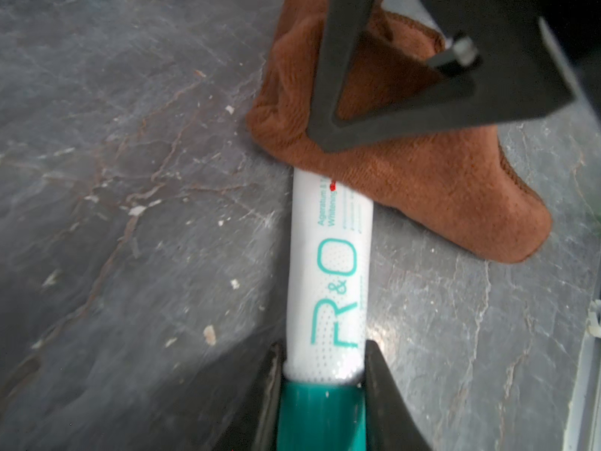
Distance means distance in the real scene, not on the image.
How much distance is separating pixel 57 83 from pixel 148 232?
74 mm

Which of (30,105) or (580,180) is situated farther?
(580,180)

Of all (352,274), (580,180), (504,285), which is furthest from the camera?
(580,180)

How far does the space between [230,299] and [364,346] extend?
0.178 feet

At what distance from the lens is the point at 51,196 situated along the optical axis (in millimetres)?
100

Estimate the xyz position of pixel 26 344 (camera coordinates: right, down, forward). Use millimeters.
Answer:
(-84, 34, 85)

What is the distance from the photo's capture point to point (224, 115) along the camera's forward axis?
13.1cm

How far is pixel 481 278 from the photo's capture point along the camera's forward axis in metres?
0.142

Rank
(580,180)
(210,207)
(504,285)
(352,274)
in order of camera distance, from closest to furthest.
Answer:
1. (352,274)
2. (210,207)
3. (504,285)
4. (580,180)

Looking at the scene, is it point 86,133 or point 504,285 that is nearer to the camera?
point 86,133

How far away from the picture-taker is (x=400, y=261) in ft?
0.428

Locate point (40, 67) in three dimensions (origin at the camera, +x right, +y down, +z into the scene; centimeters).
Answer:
(-11.0, -6.3, 11.5)

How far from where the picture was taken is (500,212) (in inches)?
4.28

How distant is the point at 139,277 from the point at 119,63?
98mm

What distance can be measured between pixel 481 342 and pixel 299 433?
111 mm

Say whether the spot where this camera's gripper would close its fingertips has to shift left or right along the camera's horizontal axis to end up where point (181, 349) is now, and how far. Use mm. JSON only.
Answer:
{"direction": "left", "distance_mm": 50}

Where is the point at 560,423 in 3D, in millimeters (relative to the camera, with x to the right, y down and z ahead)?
(138, 98, 124)

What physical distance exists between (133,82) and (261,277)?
10.6 cm

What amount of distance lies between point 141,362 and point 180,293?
0.075 ft

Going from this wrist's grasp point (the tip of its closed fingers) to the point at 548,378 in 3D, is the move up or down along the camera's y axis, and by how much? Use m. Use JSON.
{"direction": "down", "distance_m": 0.031}

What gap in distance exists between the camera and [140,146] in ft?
0.377

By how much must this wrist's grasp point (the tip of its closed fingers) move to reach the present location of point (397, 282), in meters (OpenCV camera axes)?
(0.043, -0.021, 0.030)

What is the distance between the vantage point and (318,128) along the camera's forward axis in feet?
0.323

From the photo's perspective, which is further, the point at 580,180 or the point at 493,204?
the point at 580,180

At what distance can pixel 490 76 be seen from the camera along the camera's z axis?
0.055 meters

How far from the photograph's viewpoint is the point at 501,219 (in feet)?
0.365

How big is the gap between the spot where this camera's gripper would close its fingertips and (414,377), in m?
0.050
